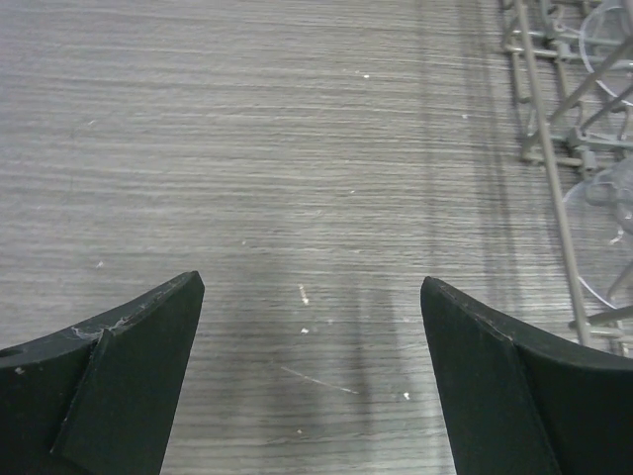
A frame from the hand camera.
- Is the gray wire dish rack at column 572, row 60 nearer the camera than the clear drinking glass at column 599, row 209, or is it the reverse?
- the clear drinking glass
